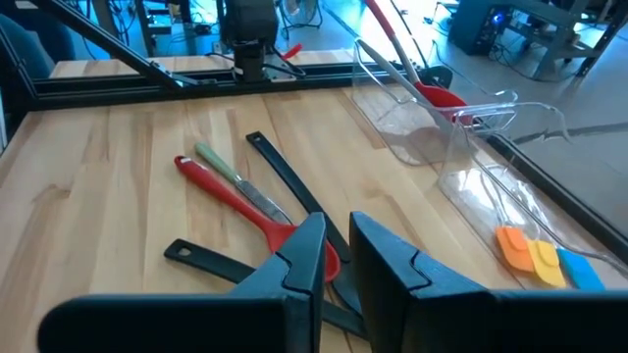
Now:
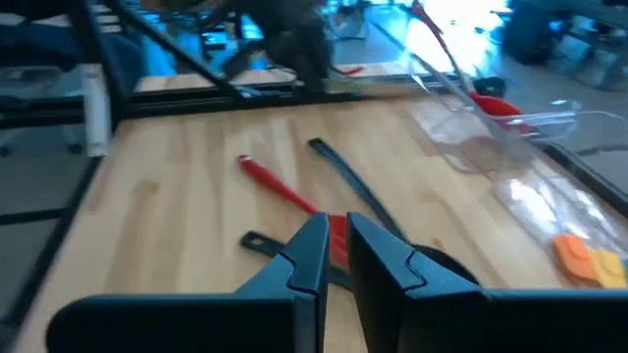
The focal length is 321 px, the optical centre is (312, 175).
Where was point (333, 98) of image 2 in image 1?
[276, 87]
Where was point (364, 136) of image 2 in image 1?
[309, 128]
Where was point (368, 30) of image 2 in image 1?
[322, 18]
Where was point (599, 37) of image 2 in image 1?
[533, 31]
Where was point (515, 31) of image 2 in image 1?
[460, 23]
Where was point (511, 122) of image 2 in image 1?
[456, 113]
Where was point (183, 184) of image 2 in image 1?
[100, 187]
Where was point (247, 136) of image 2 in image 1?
[181, 130]
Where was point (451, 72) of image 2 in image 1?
[398, 61]
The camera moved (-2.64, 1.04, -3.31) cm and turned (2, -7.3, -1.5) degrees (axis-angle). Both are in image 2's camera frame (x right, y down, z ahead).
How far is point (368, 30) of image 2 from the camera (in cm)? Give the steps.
In image 1: (322, 18)
Lens distortion: small
Without the rotation = (322, 18) rotated by (-2, 7.3, 1.5) degrees = (367, 31)
Shift in x = 367 − 368 = -1 px, too small to triangulate
Estimated depth ≈ 360.5 cm
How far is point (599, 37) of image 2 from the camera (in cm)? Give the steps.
In image 1: (533, 31)
Lens distortion: small
Without the rotation = (533, 31) rotated by (-2, 7.3, 1.5) degrees = (599, 37)
Shift in x = 599 − 599 = 0 px, too small to triangulate
Estimated depth ≈ 286.0 cm
